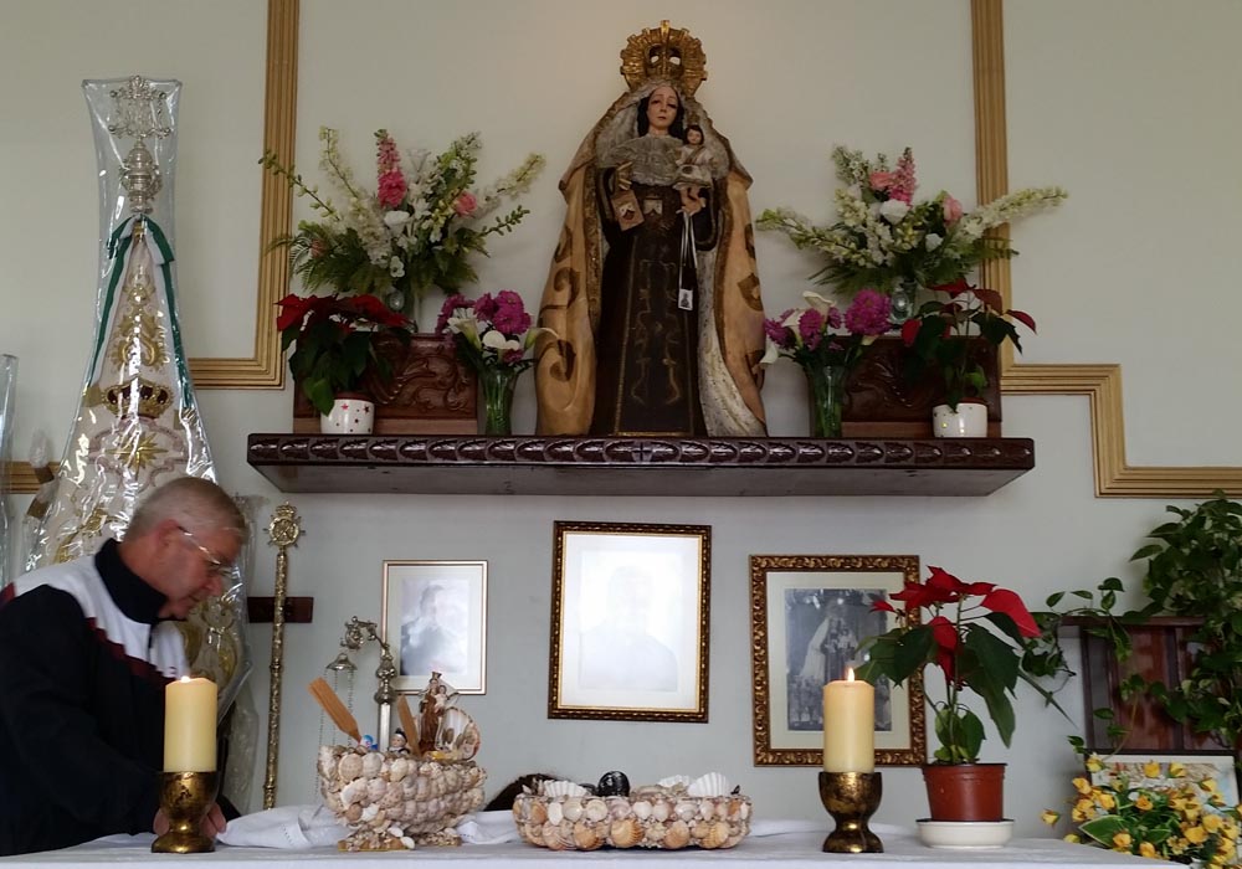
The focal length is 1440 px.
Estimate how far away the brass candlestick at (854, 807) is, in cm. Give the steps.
Edges: (850, 772), (850, 853)
Actual span ≈ 12.2 cm
Apparent span = 853 - 772 = 81 px
Distance from the camera = focal length × actual span / apparent span = 1440 × 12.2 / 81 = 216.9 cm
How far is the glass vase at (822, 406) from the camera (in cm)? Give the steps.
Edges: (824, 365), (824, 438)
Actual span ≈ 19.8 cm
Apparent span = 438 - 365 = 73 px
Distance from the camera = focal length × actual span / apparent span = 1440 × 19.8 / 73 = 390.6 cm
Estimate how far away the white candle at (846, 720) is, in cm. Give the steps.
Edges: (850, 669), (850, 773)
Actual span ≈ 15.7 cm
Apparent span = 773 - 669 = 104 px
Distance from the camera = focal length × actual span / apparent span = 1440 × 15.7 / 104 = 217.4 cm
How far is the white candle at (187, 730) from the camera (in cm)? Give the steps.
Edges: (189, 676), (188, 772)
Actual span ≈ 13.9 cm
Apparent span = √((189 - 188)² + (772 - 676)²) = 96 px
Distance from the camera = focal length × actual span / apparent span = 1440 × 13.9 / 96 = 208.5 cm
